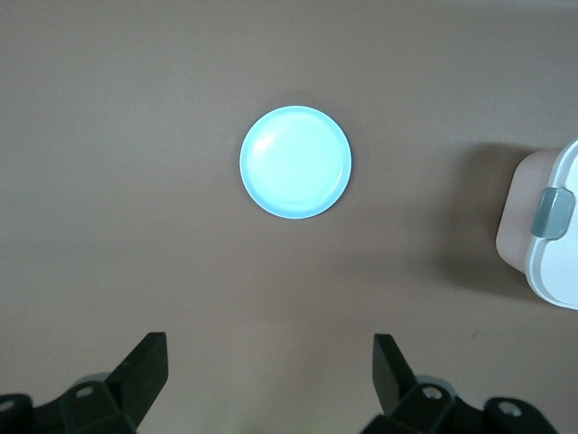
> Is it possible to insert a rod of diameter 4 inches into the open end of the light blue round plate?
Yes.
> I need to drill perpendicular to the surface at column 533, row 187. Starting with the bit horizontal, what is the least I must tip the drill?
~9°.
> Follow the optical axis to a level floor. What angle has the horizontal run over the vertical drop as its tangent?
~9°.
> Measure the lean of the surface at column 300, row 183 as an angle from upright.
~89°.
